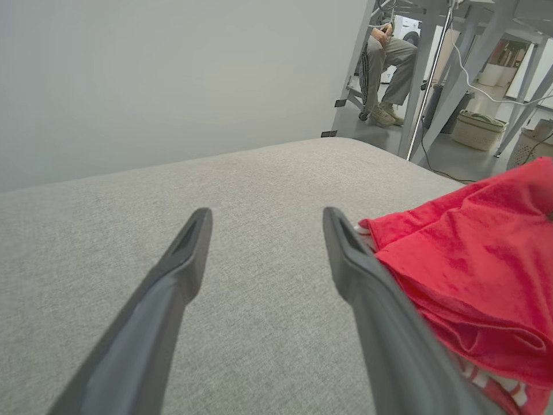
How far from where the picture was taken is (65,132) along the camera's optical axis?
0.475 metres

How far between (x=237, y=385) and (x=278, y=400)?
2.6cm

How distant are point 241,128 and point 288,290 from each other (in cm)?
52.6

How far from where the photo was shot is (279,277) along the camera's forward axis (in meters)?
0.244

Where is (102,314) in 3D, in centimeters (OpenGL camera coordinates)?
(-12.0, -7.5, -18.6)

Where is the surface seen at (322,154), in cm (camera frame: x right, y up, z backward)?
(8.3, 9.6, -51.2)

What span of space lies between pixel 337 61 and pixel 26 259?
2.511 feet

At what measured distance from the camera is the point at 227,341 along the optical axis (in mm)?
190

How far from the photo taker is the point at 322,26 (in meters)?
0.645

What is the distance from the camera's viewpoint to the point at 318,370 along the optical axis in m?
0.189

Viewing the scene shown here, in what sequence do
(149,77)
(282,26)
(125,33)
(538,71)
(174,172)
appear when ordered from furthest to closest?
1. (538,71)
2. (282,26)
3. (149,77)
4. (125,33)
5. (174,172)

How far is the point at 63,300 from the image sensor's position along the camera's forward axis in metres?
0.189

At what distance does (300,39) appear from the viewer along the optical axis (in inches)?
24.94

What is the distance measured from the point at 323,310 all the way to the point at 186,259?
0.175m

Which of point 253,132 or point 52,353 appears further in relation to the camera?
point 253,132

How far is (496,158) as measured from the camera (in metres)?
2.154

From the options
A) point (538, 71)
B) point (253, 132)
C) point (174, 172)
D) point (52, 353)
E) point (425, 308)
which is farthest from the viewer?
point (538, 71)

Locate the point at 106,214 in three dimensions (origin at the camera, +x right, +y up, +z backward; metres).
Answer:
(-0.174, -0.007, -0.274)

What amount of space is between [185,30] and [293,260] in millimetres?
478

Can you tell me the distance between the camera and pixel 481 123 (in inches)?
87.34

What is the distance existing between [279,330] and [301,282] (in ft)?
0.165

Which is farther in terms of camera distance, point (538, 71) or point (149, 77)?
point (538, 71)
